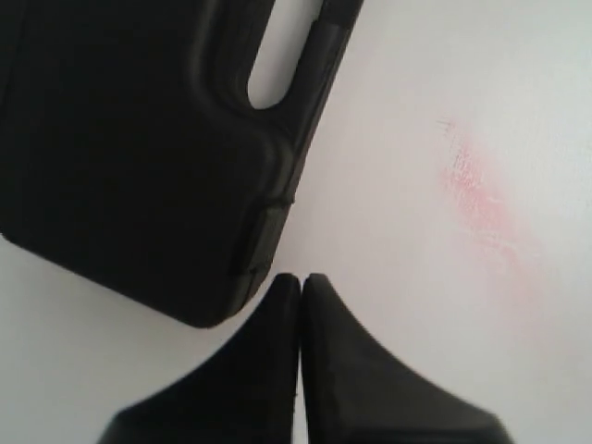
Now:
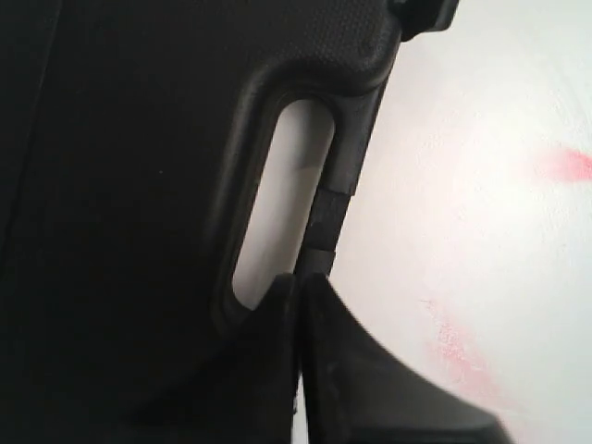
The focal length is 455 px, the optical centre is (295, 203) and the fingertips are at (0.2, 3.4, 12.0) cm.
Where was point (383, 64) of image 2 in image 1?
out of view
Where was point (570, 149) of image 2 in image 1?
out of view
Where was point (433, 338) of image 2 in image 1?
[448, 164]
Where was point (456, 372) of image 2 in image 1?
[469, 202]
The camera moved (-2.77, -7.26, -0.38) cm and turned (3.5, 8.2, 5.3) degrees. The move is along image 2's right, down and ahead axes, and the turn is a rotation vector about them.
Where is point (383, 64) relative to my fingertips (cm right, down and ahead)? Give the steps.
Same point in image 1: out of view, so can't triangulate
Estimated depth: about 15.7 cm
Right of the camera = (x - centre x) * depth / focal length = (383 - 295) * 15.7 / 455 = 3.0 cm
Down from the camera = (y - centre y) * depth / focal length = (64 - 203) * 15.7 / 455 = -4.8 cm
Offset = (right, down, depth) - fingertips = (3.0, -4.8, 15.7) - (0.2, 3.4, 12.0) = (2.8, -8.2, 3.7) cm
Is that point where the fingertips would close? no
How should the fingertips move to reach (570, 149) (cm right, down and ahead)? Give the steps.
Same point in image 1: out of view, so can't triangulate
Estimated depth: about 20.6 cm
Right of the camera: about 12.3 cm
Down from the camera: about -2.4 cm
Offset = (right, down, depth) - fingertips = (12.3, -2.4, 20.6) - (0.2, 3.4, 12.0) = (12.1, -5.8, 8.6) cm
Is that point where the fingertips would close? no
